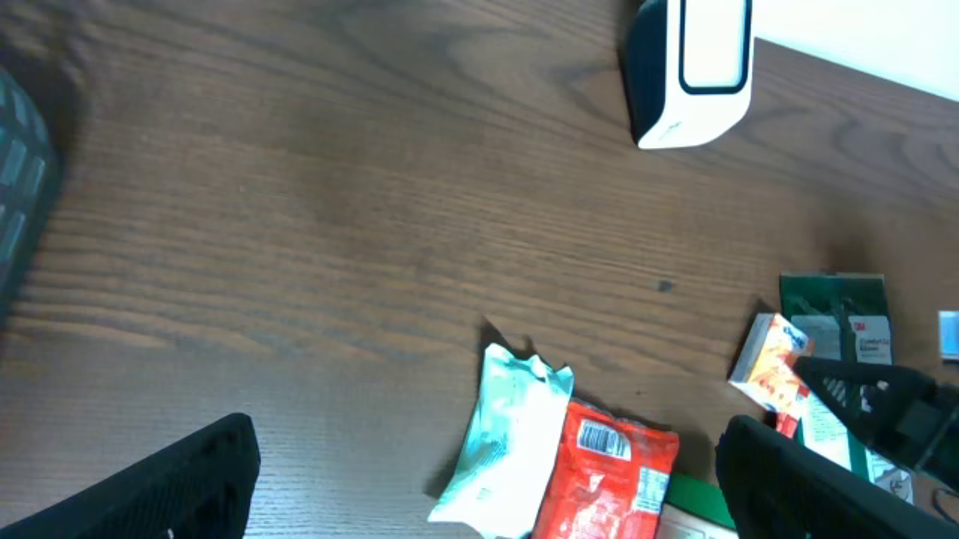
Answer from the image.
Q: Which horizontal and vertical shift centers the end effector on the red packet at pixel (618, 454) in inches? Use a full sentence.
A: The lateral and vertical move bringing the gripper in line with the red packet at pixel (618, 454) is 4.0 in to the right and 8.3 in down.
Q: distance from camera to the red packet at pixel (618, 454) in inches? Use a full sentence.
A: The red packet at pixel (618, 454) appears at a camera distance of 14.3 in.
